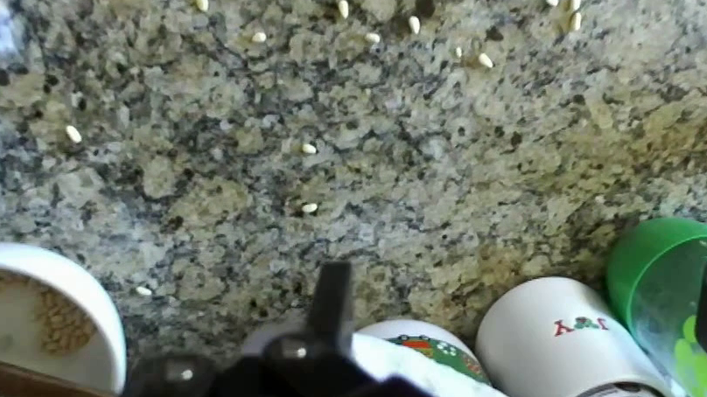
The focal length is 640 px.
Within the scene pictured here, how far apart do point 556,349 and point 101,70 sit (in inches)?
11.67

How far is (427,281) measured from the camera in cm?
42.2

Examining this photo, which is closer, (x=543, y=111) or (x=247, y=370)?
(x=247, y=370)

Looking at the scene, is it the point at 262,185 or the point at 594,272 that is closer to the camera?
the point at 262,185

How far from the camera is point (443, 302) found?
428 millimetres

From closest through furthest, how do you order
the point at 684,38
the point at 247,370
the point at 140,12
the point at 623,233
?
the point at 247,370
the point at 140,12
the point at 684,38
the point at 623,233

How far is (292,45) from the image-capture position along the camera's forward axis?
14.31 inches

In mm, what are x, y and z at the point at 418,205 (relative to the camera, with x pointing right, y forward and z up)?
(41, 402, -5)

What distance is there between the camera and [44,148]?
372 millimetres

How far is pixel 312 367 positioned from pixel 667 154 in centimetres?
36.8

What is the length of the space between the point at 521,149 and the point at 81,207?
26.4 centimetres

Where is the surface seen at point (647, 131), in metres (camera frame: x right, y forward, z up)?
(0.188, 0.398, 0.043)

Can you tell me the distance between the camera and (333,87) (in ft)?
1.22

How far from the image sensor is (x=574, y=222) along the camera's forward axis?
41.7 cm

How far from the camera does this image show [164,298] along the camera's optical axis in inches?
16.02

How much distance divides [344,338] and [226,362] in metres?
0.32

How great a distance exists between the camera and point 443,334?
0.40m
